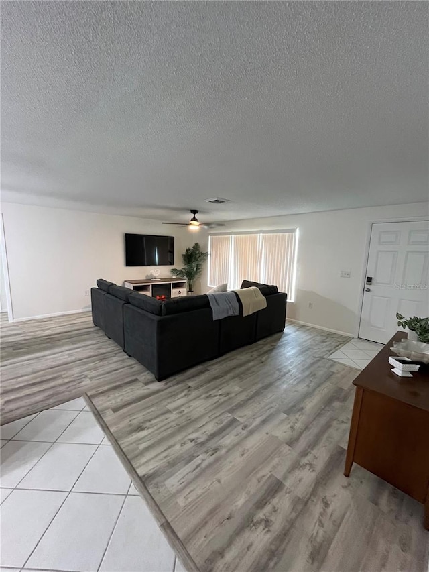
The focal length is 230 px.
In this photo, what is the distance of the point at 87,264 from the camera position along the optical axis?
5.20m

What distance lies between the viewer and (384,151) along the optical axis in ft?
5.78

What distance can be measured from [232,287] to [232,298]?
3090 millimetres

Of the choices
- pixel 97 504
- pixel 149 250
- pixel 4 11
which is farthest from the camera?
pixel 149 250

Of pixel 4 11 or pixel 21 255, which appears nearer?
pixel 4 11

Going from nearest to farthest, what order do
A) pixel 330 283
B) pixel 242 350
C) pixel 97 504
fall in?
1. pixel 97 504
2. pixel 242 350
3. pixel 330 283

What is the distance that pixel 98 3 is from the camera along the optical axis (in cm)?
76

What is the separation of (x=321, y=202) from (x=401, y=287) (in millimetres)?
1784

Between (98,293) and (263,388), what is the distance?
3004mm

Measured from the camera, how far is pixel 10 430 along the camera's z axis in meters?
1.89

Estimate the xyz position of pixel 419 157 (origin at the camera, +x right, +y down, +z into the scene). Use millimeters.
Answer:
(1628, -1020, 1843)

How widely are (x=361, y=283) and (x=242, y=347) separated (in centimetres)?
233

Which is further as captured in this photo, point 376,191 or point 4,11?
point 376,191

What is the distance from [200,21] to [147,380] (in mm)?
2786

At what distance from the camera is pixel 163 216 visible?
5438mm

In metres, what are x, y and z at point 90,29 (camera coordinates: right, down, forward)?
(-0.45, -0.94, 0.85)

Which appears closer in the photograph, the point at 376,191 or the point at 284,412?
the point at 284,412

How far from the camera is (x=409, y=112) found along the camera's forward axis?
50.6 inches

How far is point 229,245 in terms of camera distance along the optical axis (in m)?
6.26

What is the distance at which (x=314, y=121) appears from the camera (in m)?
1.41

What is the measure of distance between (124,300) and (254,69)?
289cm

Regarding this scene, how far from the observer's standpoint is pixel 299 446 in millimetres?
1792

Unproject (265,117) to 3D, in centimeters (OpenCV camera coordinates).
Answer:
(31, -101, 139)
